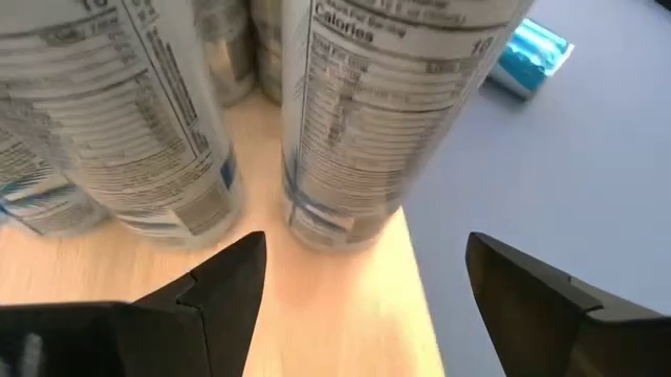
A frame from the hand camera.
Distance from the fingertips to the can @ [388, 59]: 2.4 inches.
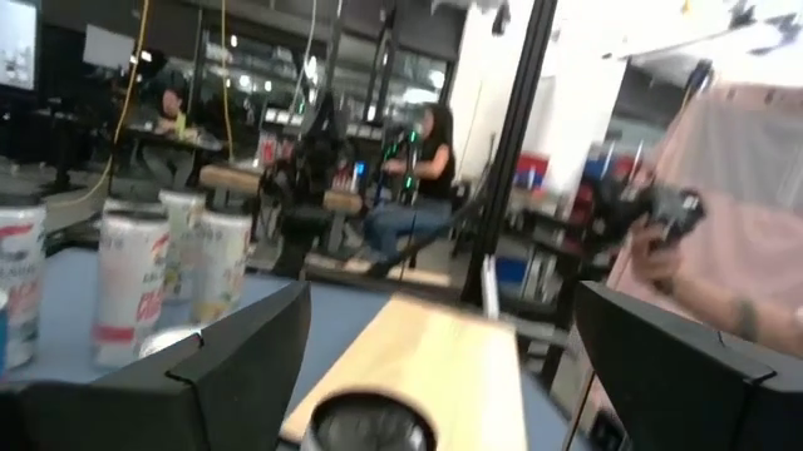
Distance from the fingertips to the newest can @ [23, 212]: 16.3 inches.
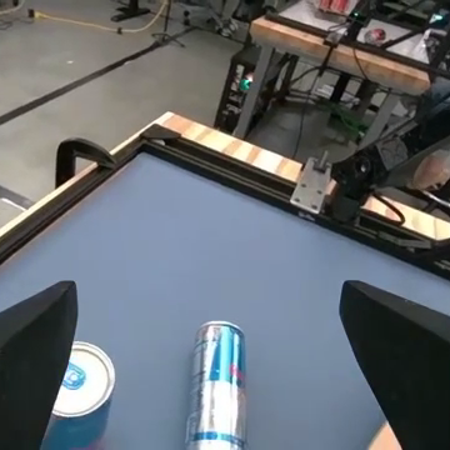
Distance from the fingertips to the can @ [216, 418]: 10.8 inches.
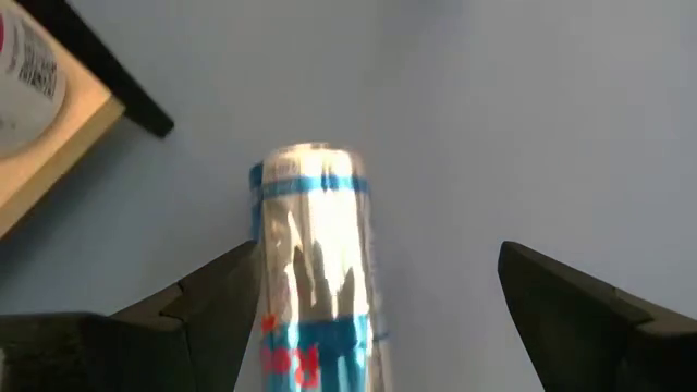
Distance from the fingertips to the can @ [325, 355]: 1.7 inches.
